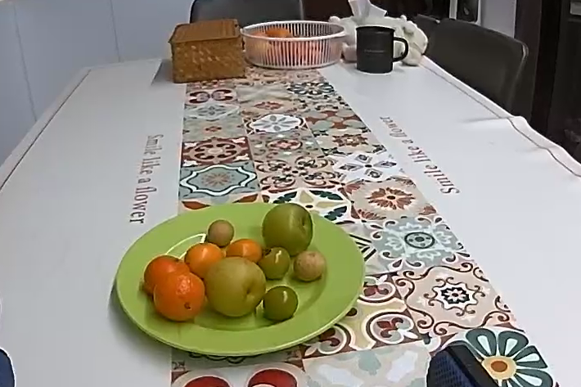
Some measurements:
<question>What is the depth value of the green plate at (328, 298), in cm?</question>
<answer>41.2cm</answer>
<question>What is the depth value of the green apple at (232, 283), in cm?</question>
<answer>39.4cm</answer>
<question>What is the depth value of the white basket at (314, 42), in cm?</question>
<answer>109.1cm</answer>
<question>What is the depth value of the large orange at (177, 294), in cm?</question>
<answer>38.7cm</answer>
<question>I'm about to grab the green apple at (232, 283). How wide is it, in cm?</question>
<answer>4.8cm</answer>
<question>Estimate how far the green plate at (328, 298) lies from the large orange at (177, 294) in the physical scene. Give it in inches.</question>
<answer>5.0in</answer>
